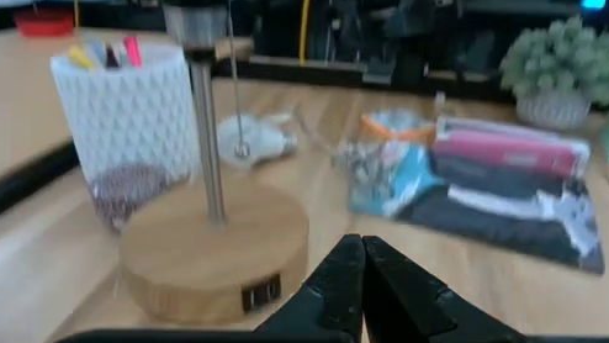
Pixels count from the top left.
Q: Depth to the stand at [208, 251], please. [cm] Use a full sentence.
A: Looking through the camera, the stand at [208, 251] is about 26.6cm away.
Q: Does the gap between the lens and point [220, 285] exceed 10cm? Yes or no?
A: yes
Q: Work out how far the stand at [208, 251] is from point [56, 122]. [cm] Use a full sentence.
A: Measured point to point, the stand at [208, 251] and point [56, 122] are 37.8cm apart.
